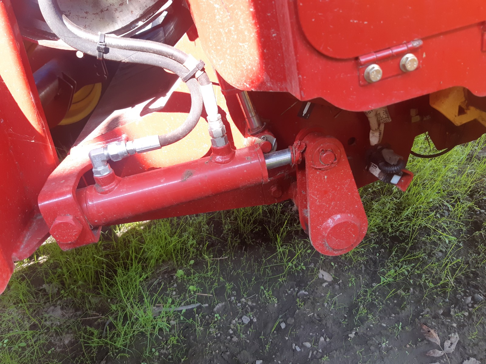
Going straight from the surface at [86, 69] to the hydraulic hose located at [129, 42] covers 32.2 centimetres.
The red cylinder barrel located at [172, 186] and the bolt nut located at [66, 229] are 14.2 centimetres apart.
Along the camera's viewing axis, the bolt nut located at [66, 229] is 52.2 centimetres out.
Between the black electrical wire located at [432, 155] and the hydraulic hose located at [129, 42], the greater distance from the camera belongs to the black electrical wire.
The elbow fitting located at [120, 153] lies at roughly 54.8 centimetres from the camera.
